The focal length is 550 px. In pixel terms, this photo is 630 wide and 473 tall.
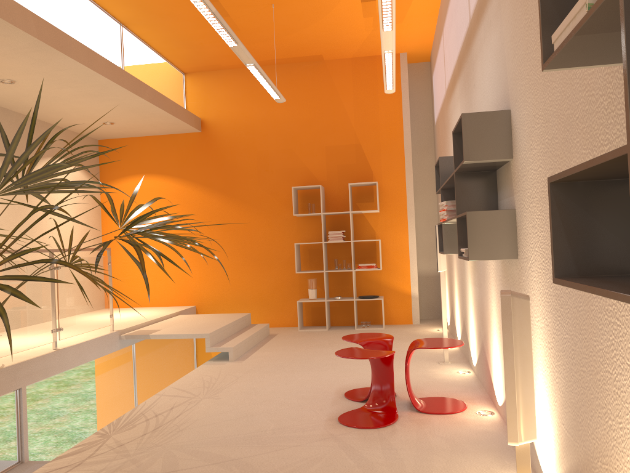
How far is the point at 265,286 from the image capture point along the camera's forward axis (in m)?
8.02

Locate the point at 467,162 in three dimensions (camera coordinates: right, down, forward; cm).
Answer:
(82, -40, 292)

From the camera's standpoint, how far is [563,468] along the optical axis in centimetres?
223

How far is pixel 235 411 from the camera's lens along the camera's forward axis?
3966mm

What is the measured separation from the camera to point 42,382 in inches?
184

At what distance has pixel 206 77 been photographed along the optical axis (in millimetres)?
8180

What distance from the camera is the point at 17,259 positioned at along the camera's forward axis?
6501mm

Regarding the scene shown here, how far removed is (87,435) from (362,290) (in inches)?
158

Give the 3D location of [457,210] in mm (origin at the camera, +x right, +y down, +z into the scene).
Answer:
(882, -158, 3377)

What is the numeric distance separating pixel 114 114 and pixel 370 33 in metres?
3.43

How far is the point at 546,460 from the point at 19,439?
3922mm

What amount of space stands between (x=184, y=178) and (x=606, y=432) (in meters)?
7.25

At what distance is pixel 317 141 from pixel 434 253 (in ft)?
7.89

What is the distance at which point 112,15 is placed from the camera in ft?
20.0

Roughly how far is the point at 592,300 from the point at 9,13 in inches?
173

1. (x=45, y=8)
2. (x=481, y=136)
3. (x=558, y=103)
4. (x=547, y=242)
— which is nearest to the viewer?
(x=558, y=103)

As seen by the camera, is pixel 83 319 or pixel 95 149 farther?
pixel 95 149

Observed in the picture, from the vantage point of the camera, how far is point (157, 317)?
693 centimetres

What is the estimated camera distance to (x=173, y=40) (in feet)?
22.7

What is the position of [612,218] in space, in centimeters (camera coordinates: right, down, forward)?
(72, -4, 133)

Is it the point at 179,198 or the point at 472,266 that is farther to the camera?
the point at 179,198

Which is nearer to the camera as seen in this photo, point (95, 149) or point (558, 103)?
point (558, 103)

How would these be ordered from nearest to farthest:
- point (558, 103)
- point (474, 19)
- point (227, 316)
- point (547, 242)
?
1. point (558, 103)
2. point (547, 242)
3. point (474, 19)
4. point (227, 316)
